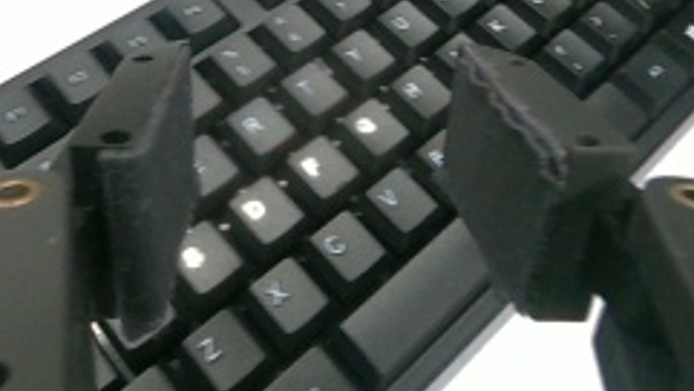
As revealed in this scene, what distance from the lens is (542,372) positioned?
0.167 meters

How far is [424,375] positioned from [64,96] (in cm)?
11.1

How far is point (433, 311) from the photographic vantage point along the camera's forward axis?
0.491 feet

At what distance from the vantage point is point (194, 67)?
0.555 ft

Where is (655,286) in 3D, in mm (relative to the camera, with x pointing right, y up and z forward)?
(34, -10, 74)

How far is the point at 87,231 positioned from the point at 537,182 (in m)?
0.060

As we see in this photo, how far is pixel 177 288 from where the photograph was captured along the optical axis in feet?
0.462

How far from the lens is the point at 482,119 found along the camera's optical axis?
0.337ft

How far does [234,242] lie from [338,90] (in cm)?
5.1

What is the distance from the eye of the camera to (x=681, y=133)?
21.0 cm

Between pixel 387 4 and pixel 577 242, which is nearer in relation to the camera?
pixel 577 242

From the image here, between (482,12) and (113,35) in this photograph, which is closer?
(113,35)

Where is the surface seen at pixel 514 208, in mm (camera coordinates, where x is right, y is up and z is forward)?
(24, -2, 94)

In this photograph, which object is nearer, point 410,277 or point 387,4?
point 410,277

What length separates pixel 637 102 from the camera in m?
0.190

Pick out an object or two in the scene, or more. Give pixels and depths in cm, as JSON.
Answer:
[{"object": "letter keys", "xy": [539, 1], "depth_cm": 19.6}]

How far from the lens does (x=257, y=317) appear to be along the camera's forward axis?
0.466 ft

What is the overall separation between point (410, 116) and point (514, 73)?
0.228 ft
